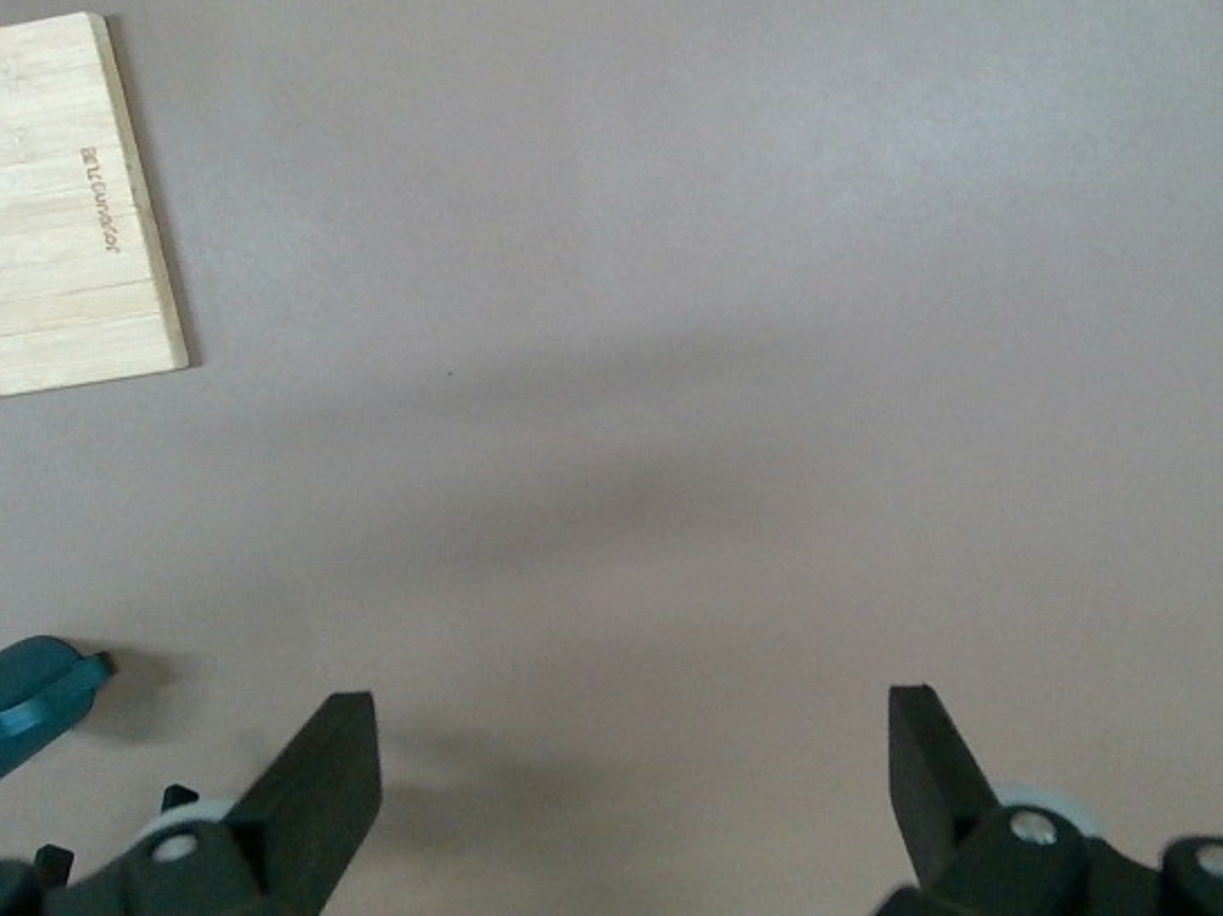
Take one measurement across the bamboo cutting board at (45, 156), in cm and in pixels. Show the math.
True size ≈ 23.4 cm
Edges: (25, 26), (80, 383)
Size in the image = √((80 - 25)² + (383 - 26)²) = 361 px
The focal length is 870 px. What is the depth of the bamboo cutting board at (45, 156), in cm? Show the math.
Distance = focal length × true size / size in the image = 870 × 23.4 / 361 = 56.4 cm
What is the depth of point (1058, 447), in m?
0.561
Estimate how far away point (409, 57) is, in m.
0.554
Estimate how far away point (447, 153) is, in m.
0.563
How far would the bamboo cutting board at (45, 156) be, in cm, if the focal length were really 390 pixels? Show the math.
Distance = focal length × true size / size in the image = 390 × 23.4 / 361 = 25.3 cm
